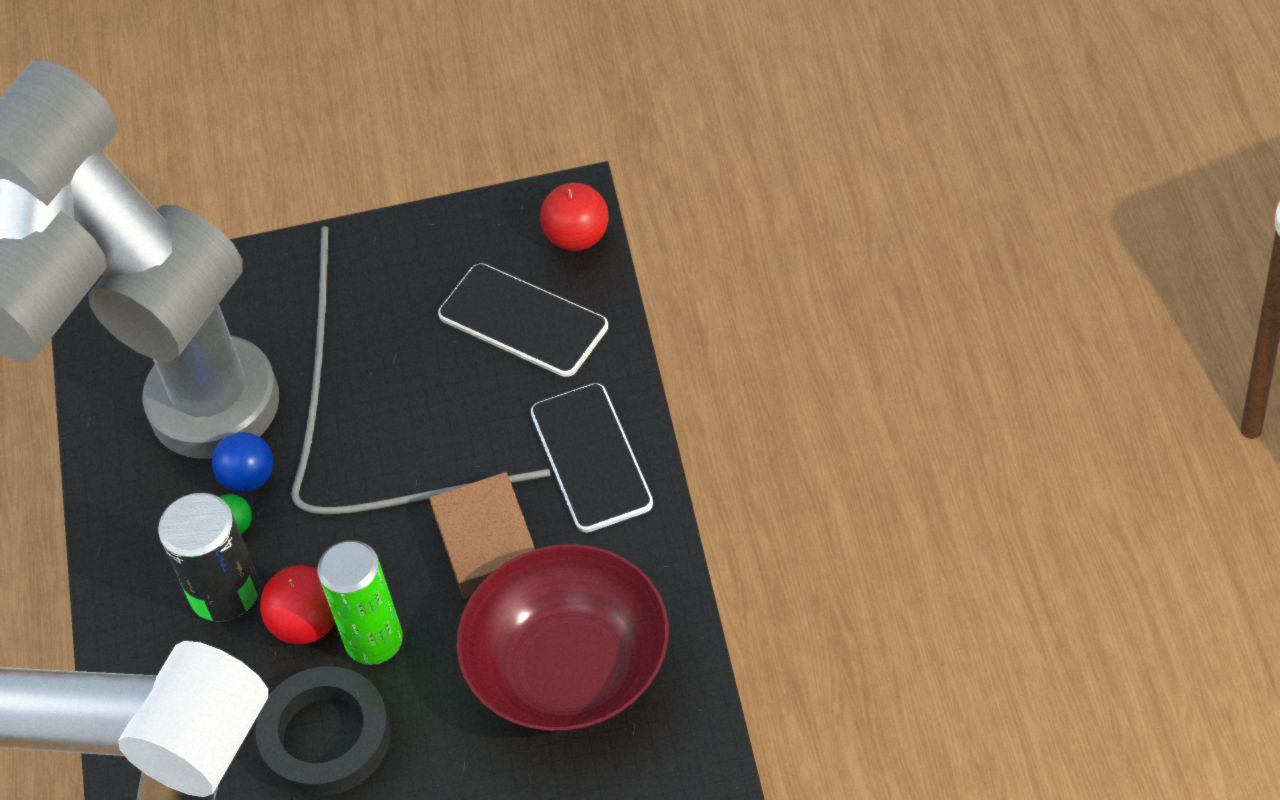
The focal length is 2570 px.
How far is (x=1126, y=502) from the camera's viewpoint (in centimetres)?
335.3

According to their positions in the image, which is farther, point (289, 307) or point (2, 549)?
point (2, 549)

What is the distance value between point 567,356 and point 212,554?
41.5cm

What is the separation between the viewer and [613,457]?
7.863 ft

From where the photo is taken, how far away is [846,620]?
129.53 inches

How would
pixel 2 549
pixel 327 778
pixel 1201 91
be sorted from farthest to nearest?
1. pixel 1201 91
2. pixel 2 549
3. pixel 327 778

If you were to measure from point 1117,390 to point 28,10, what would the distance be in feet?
5.98

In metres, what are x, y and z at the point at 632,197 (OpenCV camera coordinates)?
(-0.011, -0.294, 3.725)

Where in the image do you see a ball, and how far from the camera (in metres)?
(242, 462), 2.379 metres

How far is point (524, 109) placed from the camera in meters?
3.84

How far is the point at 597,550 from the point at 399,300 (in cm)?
39.6

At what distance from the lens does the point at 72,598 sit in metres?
2.37

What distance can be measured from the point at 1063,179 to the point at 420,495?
1566 millimetres

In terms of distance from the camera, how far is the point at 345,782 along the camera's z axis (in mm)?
2220

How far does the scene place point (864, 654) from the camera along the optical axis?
3259 mm

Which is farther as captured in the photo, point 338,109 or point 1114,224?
point 338,109

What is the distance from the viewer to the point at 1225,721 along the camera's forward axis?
3160 mm

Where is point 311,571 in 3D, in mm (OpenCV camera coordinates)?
(-294, 153, 2295)
